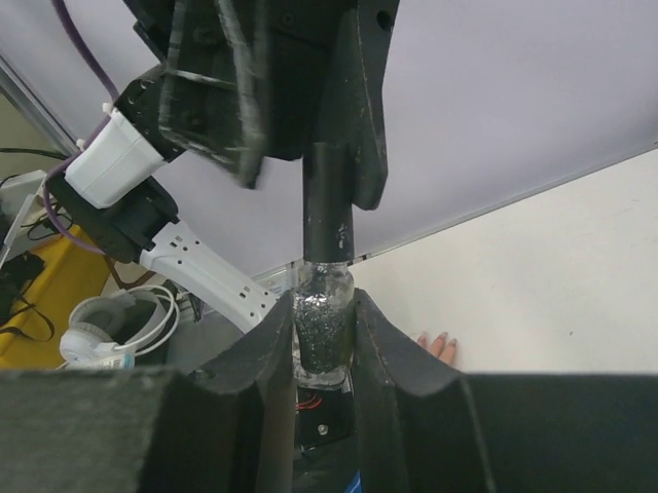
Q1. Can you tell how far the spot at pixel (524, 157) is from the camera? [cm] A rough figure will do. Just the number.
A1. 79

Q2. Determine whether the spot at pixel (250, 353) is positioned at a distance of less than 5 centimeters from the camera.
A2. no

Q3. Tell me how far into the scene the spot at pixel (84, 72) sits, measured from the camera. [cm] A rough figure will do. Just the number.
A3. 61

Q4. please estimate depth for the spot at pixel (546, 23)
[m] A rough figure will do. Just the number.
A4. 0.64

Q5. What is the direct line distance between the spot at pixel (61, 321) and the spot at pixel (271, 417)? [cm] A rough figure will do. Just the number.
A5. 224

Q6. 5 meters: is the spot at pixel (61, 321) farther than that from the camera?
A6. no

